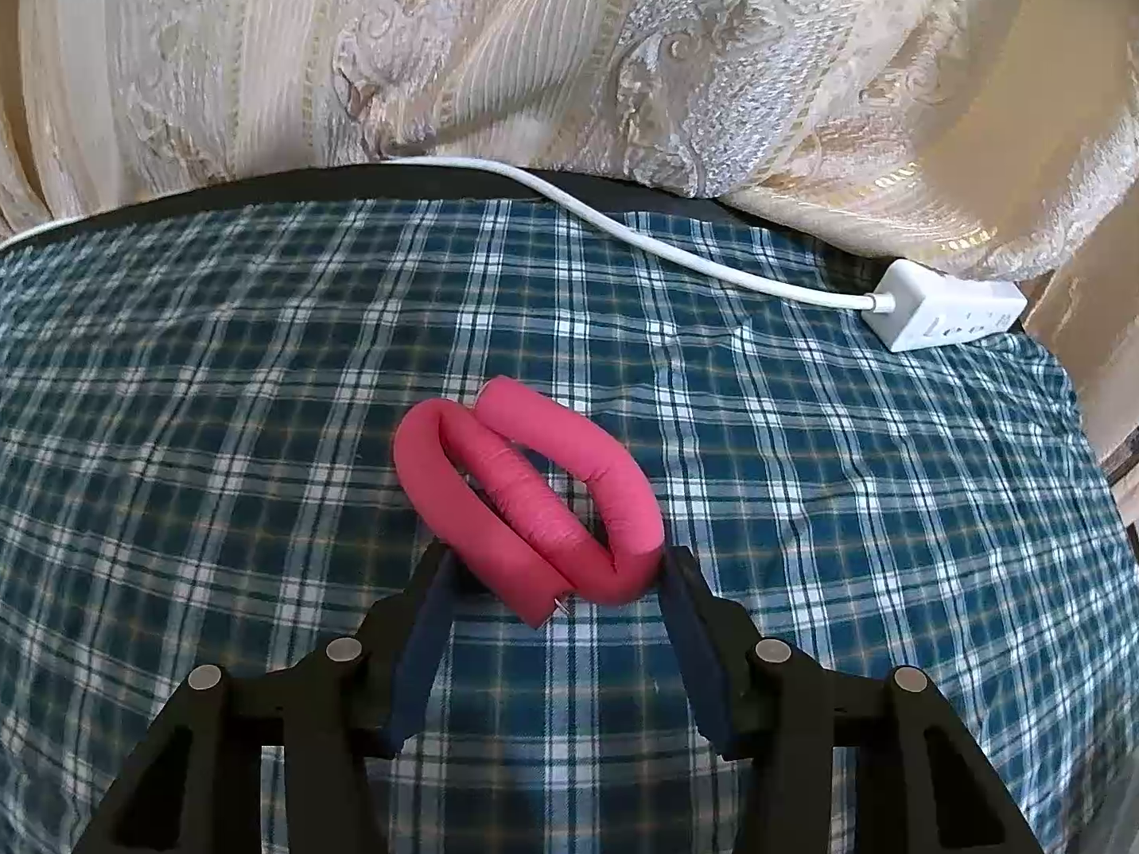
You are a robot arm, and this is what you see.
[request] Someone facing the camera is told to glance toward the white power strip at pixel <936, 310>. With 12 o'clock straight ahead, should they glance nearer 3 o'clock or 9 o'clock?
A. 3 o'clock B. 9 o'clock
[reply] B.
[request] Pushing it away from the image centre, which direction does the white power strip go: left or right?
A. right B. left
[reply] A.
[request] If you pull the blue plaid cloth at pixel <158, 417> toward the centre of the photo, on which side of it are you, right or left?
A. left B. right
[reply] B.
